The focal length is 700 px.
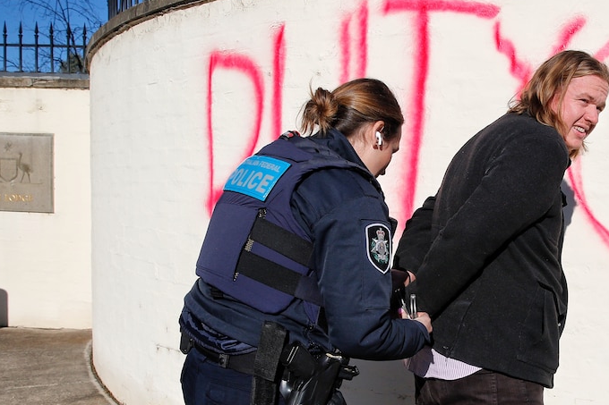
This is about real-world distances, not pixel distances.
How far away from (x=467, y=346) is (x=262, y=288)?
0.62m

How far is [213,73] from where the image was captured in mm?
3642

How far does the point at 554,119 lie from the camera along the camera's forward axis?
6.71 feet

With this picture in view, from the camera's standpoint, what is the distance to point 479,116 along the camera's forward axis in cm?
294

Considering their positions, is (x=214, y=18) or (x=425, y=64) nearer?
(x=425, y=64)

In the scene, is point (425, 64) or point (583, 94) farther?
point (425, 64)

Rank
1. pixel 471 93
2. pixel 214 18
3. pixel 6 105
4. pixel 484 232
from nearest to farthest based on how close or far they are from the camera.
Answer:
1. pixel 484 232
2. pixel 471 93
3. pixel 214 18
4. pixel 6 105

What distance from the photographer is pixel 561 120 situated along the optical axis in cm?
204

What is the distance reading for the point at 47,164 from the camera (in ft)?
22.4

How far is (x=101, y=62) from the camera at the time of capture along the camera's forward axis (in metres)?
4.83

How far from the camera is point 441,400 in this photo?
80.3 inches

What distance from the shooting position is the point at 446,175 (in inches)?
88.2

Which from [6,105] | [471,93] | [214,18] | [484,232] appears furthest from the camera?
[6,105]

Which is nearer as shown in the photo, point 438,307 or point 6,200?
point 438,307

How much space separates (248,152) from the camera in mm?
3525

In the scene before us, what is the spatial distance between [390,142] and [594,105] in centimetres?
61

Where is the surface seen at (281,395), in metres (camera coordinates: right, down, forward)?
(-0.06, 0.49, 1.77)

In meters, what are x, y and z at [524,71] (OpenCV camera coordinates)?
(0.89, -0.53, 2.87)

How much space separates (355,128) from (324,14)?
1.43 m

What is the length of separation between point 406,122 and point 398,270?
1.12 meters

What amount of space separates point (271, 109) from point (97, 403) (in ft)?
7.92

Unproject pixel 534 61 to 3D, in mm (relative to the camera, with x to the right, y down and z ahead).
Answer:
(928, -571, 2854)

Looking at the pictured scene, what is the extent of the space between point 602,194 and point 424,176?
71 centimetres
